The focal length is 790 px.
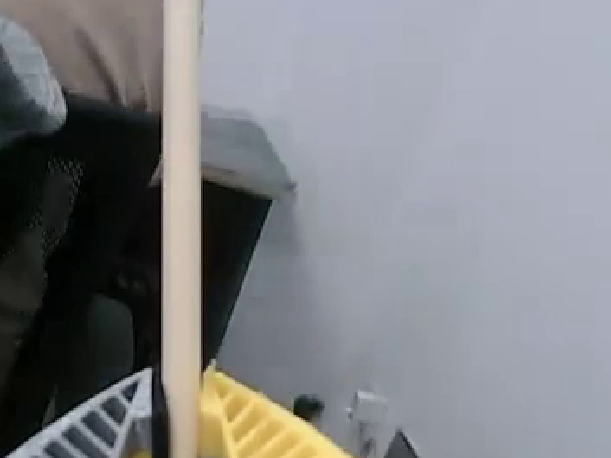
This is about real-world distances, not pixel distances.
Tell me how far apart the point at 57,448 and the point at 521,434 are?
41.77 inches

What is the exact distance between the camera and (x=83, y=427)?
0.110 m

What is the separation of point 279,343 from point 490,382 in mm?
544

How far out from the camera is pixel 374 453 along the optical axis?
55.28 inches

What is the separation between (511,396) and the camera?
112.2 cm

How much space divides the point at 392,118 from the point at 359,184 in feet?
0.449

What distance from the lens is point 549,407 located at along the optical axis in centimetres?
105.4

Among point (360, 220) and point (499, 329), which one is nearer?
point (499, 329)

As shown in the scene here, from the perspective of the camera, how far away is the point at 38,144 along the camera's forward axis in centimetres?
40.6

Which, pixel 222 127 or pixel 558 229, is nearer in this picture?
pixel 558 229

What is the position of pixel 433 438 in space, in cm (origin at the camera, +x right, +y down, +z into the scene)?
(20.0, 32.9, 126.1)

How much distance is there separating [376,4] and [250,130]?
0.339 metres

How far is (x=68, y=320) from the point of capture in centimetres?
52.6

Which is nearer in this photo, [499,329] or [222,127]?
[499,329]

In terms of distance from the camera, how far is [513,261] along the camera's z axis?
118.3cm

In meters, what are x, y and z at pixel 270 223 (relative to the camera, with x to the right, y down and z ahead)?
(-0.069, -0.010, 1.566)

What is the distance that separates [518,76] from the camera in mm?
1268
